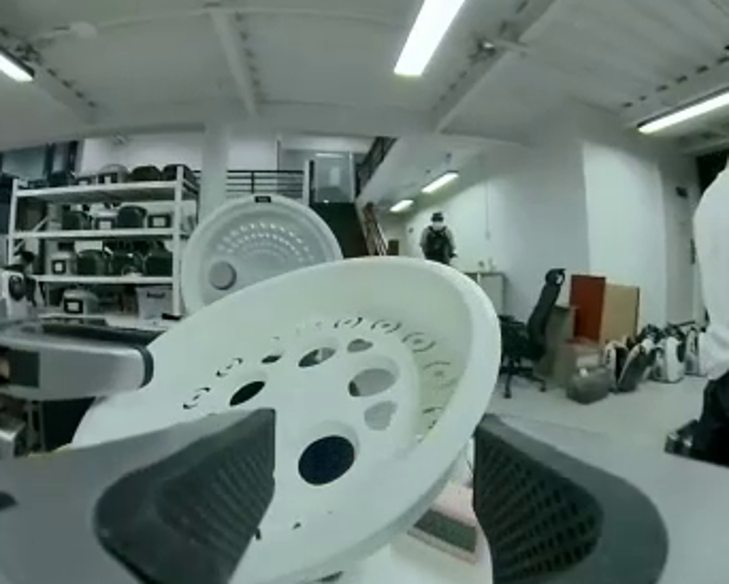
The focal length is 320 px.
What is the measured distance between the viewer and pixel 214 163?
300.9 centimetres

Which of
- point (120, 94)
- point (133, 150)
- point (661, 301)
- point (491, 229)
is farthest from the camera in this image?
point (133, 150)

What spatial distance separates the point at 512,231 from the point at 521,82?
1.876 metres

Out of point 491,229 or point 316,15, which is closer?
point 316,15

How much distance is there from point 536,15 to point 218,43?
2344 millimetres

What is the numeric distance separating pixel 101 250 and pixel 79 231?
0.283 metres

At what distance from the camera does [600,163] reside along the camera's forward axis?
2677mm

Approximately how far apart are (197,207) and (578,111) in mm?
4088

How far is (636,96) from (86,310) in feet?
19.672

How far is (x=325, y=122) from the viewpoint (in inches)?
124.90

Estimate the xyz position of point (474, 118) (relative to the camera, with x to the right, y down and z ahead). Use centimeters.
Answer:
(127.6, -199.8, 328.5)

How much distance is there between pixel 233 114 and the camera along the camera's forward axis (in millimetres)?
2962

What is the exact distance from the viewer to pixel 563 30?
5.585ft

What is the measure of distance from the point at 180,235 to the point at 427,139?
9.529 feet

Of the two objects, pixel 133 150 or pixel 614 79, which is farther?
pixel 133 150

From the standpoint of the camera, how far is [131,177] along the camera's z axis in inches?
105.14

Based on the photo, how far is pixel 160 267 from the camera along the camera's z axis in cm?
262.1

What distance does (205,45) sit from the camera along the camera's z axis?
6.562 ft

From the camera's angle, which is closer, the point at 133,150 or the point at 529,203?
the point at 529,203

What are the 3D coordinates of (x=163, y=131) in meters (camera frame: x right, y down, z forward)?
(-2.296, -1.772, 3.026)

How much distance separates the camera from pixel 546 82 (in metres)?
2.419

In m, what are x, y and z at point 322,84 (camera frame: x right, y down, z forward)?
(-0.412, -1.994, 2.715)

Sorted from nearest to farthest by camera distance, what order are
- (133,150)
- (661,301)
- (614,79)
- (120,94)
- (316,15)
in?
(316,15) < (614,79) < (120,94) < (661,301) < (133,150)
